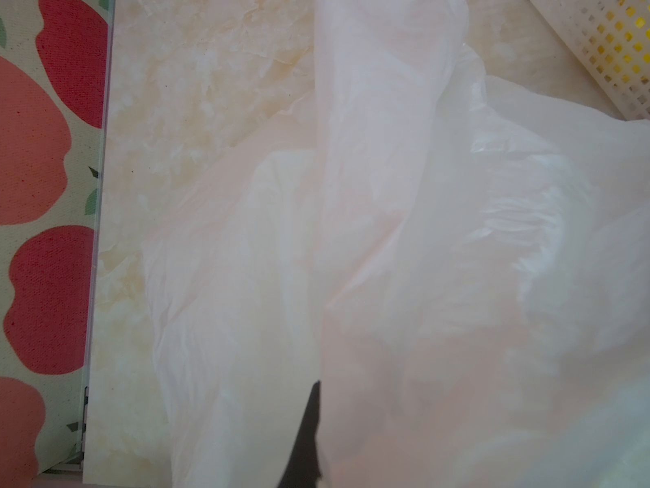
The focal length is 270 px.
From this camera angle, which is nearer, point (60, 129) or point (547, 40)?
point (547, 40)

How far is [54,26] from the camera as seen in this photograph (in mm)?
389

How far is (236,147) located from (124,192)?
16.7 cm

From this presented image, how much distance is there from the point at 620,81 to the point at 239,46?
1.331 ft

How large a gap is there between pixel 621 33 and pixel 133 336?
54.4 cm

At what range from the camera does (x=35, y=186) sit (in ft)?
1.159

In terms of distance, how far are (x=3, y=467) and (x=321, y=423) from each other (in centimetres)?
47.3

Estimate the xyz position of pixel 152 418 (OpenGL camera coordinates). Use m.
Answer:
(-0.196, -0.185, -0.315)

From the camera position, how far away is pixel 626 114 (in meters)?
0.245

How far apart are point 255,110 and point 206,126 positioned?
6.9 centimetres

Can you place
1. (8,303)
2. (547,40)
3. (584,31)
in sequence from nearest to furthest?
(584,31) → (547,40) → (8,303)

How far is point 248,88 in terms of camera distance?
1.138 feet

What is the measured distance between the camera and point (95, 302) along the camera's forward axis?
0.350 m

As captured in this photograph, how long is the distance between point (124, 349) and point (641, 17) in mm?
557

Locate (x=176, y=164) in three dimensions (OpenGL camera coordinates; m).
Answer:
(-0.193, 0.097, -0.354)

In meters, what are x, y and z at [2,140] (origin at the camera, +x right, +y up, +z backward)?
(-0.382, 0.115, -0.323)

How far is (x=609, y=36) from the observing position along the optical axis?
0.219 meters

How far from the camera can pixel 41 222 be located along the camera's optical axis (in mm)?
357

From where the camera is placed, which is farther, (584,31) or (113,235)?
(113,235)

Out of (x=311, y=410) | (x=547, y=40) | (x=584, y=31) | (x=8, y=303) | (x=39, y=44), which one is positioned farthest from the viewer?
(x=39, y=44)

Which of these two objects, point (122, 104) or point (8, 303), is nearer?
point (8, 303)

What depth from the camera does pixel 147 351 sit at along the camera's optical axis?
327 millimetres

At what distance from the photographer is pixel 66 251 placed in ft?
1.256
